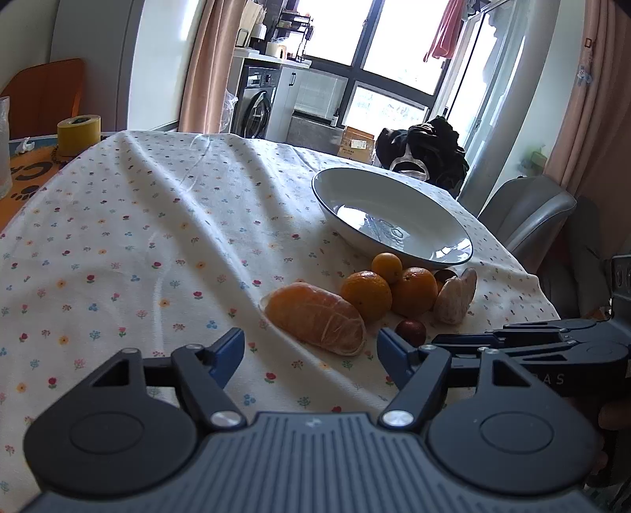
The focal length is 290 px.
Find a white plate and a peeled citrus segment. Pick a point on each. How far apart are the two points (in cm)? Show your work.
White plate: pixel (379, 214), depth ≈ 37.6 cm
Peeled citrus segment: pixel (310, 312), depth ≈ 19.7 cm
Gap across the image ≈ 13.3 cm
Depth gap = 37.6 - 19.7 = 17.9 cm
Total distance = sqrt(gap across the image^2 + depth gap^2) = sqrt(13.3^2 + 17.9^2) = 22.3 cm
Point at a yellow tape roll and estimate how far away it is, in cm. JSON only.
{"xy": [79, 132], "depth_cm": 30.8}
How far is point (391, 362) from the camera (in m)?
0.121
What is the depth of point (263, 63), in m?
1.499
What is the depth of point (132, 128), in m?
0.771
